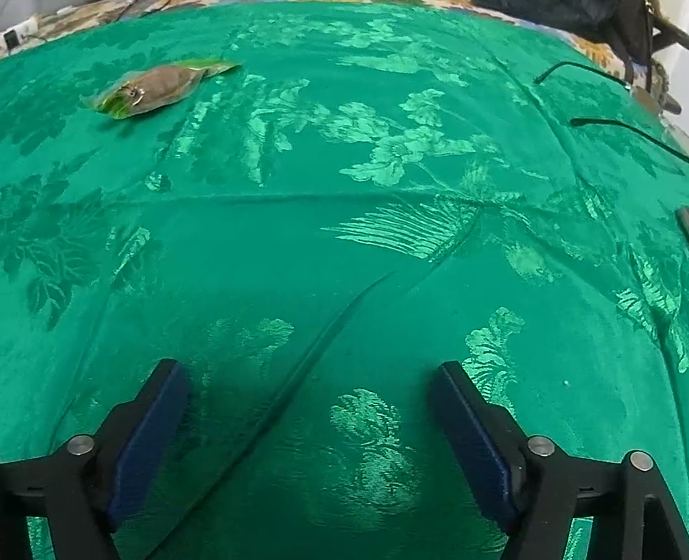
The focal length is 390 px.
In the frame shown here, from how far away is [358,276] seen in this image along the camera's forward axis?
14.3cm

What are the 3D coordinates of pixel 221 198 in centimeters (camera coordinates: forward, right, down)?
(16.4, -5.5, -3.6)

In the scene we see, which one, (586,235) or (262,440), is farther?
(586,235)

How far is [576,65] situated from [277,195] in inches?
16.10

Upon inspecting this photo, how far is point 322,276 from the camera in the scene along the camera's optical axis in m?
0.14

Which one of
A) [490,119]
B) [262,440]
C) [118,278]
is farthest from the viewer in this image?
[490,119]

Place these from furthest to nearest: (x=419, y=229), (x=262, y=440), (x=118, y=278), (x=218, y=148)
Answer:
1. (x=218, y=148)
2. (x=419, y=229)
3. (x=118, y=278)
4. (x=262, y=440)

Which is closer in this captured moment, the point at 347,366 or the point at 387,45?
the point at 347,366

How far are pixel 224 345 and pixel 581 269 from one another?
0.15m

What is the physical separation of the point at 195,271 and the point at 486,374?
0.370 ft

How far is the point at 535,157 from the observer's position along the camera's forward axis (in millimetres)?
204

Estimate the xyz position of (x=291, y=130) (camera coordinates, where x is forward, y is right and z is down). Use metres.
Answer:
(0.199, -0.028, -0.082)

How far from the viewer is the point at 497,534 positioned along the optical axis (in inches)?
3.62

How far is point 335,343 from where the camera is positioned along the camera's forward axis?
12.7cm

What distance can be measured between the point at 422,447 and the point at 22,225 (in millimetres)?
212

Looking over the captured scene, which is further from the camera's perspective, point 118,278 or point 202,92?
point 202,92

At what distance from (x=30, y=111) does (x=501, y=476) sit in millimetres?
383

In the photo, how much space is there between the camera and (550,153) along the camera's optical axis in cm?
20.8

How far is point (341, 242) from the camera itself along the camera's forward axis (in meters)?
0.15

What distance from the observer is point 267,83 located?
23.4 cm

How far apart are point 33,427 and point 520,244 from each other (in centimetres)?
20.9

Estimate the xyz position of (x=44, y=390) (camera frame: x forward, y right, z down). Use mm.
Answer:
(104, -107, 42)

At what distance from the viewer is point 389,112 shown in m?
0.22
